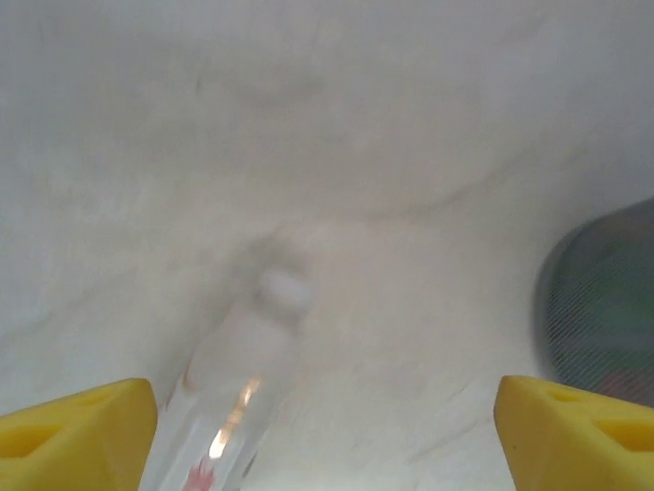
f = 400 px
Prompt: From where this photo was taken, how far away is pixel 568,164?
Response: Roughly 0.365 metres

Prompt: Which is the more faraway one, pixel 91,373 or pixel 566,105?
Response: Pixel 566,105

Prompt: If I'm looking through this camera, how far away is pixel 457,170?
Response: Roughly 0.346 metres

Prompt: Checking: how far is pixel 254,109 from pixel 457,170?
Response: Roughly 0.178 metres

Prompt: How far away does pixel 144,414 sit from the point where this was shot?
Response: Roughly 0.088 metres

